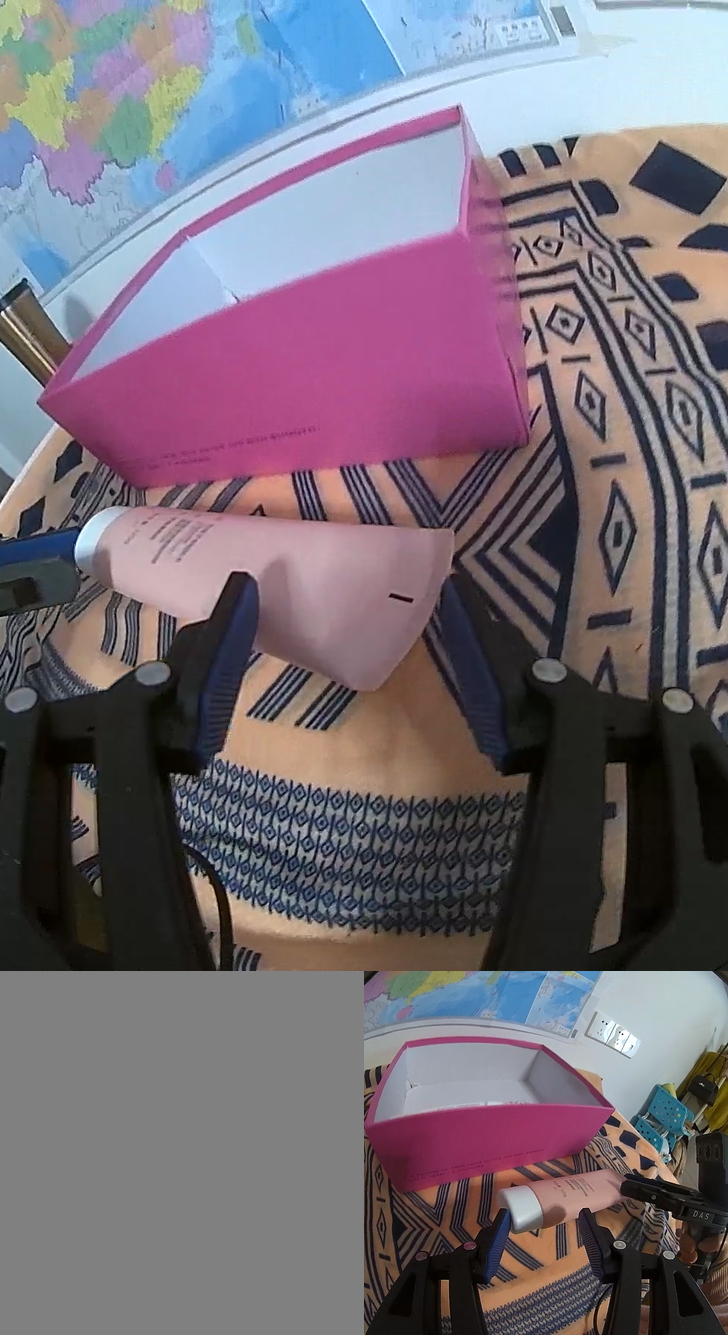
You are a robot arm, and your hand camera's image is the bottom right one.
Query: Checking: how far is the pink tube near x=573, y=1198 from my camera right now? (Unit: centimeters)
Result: Depth: 14.3 cm.
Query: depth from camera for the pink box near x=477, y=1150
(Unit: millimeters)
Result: I'd say 159 mm.
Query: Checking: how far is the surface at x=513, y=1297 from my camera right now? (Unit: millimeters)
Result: Somewhere near 115 mm.
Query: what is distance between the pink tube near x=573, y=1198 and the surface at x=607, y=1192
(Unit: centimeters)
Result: Looks like 4.3 cm.
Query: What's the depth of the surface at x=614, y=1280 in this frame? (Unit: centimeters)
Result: I'd estimate 5.7 cm.
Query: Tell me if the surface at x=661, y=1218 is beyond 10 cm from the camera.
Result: Yes
